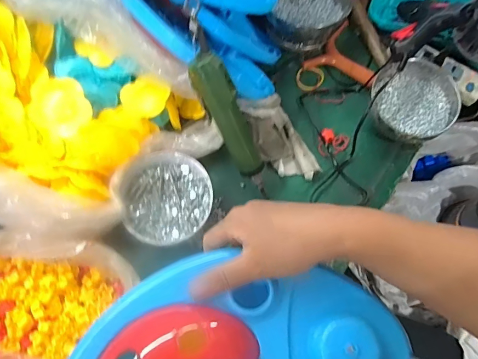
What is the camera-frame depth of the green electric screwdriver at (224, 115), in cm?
54.8
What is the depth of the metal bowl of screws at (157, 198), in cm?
59.3
